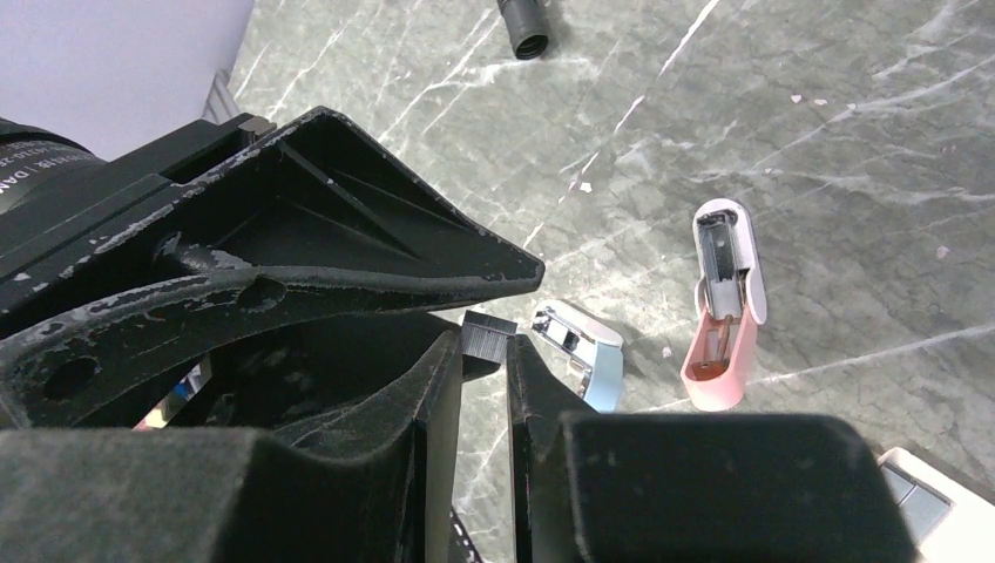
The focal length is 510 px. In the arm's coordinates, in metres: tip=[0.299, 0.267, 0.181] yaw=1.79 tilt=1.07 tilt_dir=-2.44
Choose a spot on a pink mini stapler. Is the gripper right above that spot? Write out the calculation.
Pink mini stapler: pixel (730, 299)
Spot straight below the gripper: (487, 342)
Error right in the picture ≈ 0.022 m
Error up in the picture ≈ 0.011 m
Picture right, in the arm's axes = (cos(yaw), sin(yaw)) = (cos(1.79), sin(1.79)) = (-0.217, 0.976)
Picture up, in the arm's axes = (-sin(yaw), cos(yaw)) = (-0.976, -0.217)
Move = error right · picture right + error up · picture up = 0.022 · (-0.217, 0.976) + 0.011 · (-0.976, -0.217) = (-0.016, 0.019) m
New position = tip + move = (0.299, 0.267) + (-0.016, 0.019) = (0.283, 0.286) m
Distance to move = √((-0.016)² + 0.019²) = 0.025 m
Lined up (within 0.02 m)? 0.025 ≥ 0.02, so no
